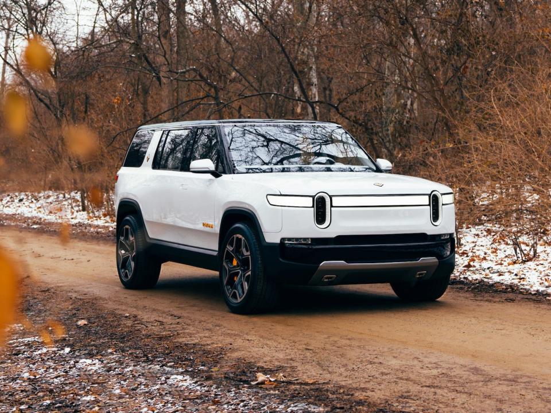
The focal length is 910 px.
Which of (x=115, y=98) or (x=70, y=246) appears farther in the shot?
(x=115, y=98)

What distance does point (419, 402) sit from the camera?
5438 mm

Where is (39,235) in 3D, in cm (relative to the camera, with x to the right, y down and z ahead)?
(-512, 63, 1966)

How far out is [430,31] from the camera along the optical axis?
15383 millimetres

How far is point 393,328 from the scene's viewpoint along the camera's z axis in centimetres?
795

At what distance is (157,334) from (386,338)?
2.00m

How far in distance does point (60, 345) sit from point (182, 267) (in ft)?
19.1

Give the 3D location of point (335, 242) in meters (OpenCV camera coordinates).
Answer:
(0.55, 0.33, 8.28)

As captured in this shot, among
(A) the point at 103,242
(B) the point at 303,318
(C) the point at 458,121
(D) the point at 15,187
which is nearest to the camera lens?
(B) the point at 303,318

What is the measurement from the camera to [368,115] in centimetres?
1675

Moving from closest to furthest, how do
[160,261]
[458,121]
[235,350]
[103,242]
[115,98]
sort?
[235,350]
[160,261]
[458,121]
[103,242]
[115,98]

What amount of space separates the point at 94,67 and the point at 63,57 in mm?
775

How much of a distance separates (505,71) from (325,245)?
8302 millimetres

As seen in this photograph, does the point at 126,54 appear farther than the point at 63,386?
Yes

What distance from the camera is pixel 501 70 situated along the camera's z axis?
50.1 ft

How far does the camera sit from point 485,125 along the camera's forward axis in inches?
501

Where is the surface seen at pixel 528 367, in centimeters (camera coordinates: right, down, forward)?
(178, 113, 638)

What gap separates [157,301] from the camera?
1002 cm

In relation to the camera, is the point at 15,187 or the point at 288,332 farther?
the point at 15,187

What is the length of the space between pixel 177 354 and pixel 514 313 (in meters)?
3.57

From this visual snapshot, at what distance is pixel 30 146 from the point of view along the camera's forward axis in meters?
27.6

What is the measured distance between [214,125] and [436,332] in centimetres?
346

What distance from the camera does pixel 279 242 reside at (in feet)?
27.0
